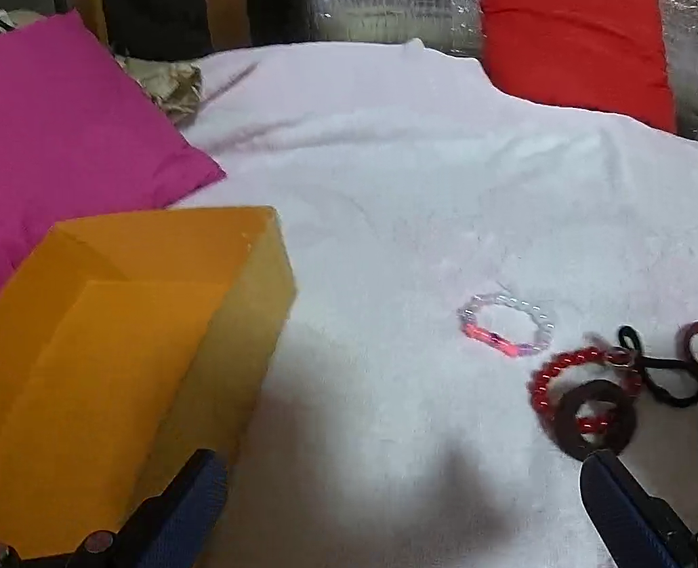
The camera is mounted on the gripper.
Operator: How far into the scene is the open orange box near 83,382, counting from the camera, in inches? Leave out the unit.
Robot: 8.8
Operator: How far into the scene is the red cushion near 570,37, counting from the camera, in inches? Leave out the unit.
Robot: 23.8
Operator: How far into the scene is the point at 618,311, counting from the camera, in inches? Leave out the unit.
Robot: 9.0
